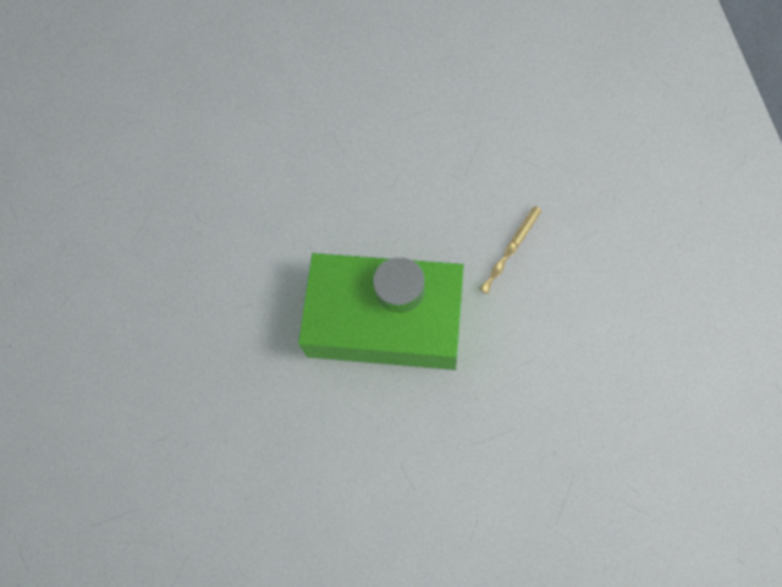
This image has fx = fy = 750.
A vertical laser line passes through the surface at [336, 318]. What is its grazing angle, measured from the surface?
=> about 90 degrees
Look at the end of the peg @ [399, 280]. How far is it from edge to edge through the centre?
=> about 27 mm
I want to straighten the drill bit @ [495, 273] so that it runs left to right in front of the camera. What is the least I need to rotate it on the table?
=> about 56 degrees
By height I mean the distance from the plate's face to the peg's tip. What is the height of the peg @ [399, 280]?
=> about 15 mm
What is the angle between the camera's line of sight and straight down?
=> about 20 degrees
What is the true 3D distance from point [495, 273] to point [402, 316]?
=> about 68 mm
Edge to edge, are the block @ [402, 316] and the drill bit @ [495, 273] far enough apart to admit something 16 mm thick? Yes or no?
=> no
